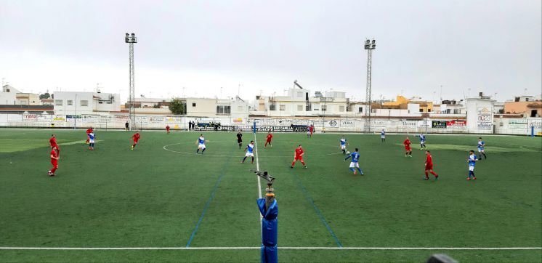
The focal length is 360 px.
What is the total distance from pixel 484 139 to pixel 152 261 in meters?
60.6

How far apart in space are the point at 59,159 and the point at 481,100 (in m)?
73.5

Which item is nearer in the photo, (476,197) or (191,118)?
(476,197)

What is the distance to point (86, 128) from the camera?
231 feet

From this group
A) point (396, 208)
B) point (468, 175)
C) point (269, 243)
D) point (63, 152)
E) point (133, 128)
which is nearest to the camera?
point (269, 243)

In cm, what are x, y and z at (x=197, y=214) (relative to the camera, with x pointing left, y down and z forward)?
(261, 297, 1296)

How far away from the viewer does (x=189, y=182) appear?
61.9ft

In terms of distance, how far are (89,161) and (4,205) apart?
41.3 ft

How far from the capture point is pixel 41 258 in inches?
353

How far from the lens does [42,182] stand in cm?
1836

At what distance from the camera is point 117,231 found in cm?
1102

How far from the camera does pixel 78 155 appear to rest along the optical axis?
1169 inches

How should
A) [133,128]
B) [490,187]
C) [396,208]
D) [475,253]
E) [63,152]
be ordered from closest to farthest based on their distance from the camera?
[475,253]
[396,208]
[490,187]
[63,152]
[133,128]

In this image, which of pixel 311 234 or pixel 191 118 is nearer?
pixel 311 234

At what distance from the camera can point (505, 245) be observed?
10.3 meters

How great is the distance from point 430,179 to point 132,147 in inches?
1032

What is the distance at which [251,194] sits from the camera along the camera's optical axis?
53.4 ft

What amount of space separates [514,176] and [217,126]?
5501cm

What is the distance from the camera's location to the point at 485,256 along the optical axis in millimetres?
9516

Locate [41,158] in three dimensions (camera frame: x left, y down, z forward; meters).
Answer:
(17.24, 2.04, 27.20)

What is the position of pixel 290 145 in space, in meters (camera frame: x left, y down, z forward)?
(-2.26, 1.60, 40.97)

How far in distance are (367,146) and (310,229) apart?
31.2 meters

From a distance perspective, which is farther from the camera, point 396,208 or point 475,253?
point 396,208
